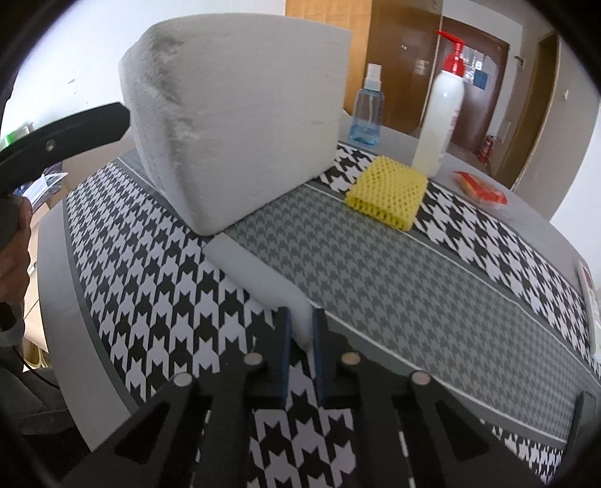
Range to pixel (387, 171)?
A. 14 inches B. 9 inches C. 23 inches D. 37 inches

B

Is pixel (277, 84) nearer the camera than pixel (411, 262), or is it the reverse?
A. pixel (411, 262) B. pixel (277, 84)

B

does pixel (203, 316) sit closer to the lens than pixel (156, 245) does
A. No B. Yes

B

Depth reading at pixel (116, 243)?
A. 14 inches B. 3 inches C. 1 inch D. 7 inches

D

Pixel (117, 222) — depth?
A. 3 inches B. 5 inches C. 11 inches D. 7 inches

D

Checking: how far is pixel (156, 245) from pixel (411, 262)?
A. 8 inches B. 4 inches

A

